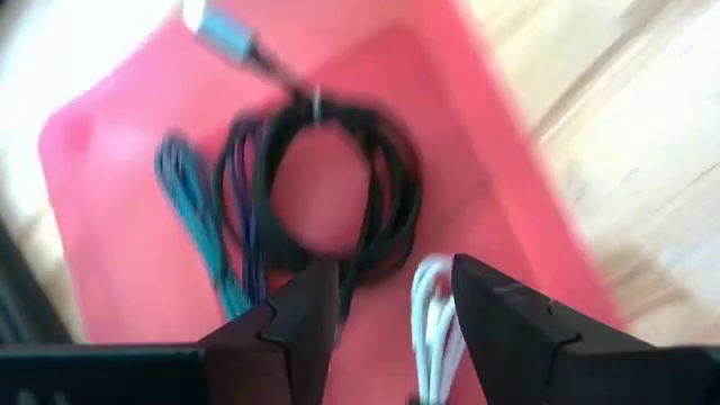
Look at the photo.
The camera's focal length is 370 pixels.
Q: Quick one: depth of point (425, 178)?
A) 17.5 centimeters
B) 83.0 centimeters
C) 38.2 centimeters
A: A) 17.5 centimeters
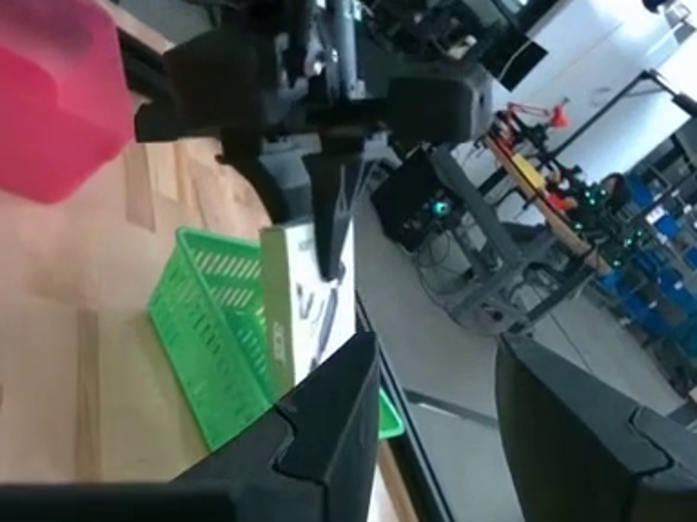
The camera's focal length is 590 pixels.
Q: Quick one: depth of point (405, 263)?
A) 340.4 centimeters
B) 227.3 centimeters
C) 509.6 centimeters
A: A) 340.4 centimeters
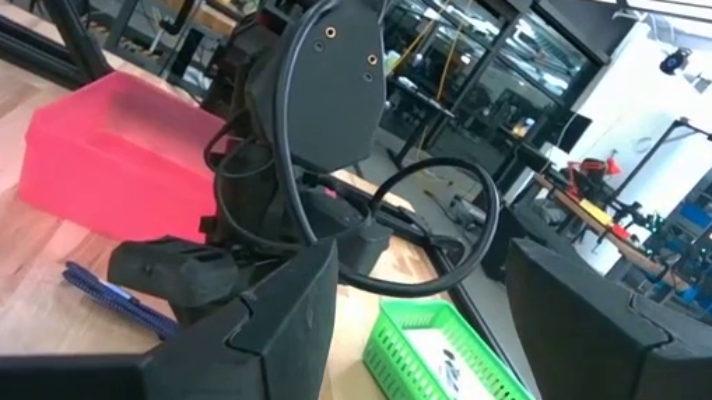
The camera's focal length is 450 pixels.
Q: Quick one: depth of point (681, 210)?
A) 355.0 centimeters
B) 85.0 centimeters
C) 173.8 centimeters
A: A) 355.0 centimeters
